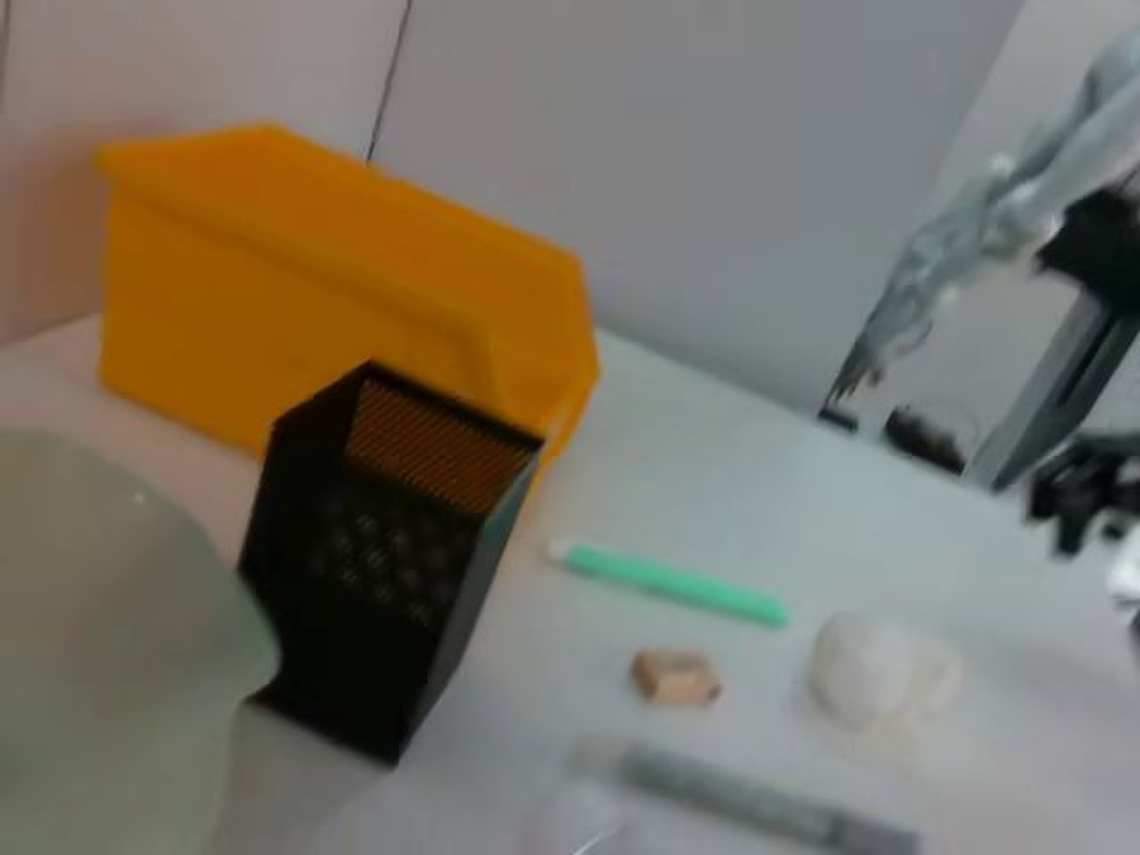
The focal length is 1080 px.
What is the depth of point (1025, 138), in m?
2.236
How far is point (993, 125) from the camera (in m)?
2.406
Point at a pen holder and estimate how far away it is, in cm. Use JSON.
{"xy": [394, 488], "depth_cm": 32.5}
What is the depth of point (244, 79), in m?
0.649
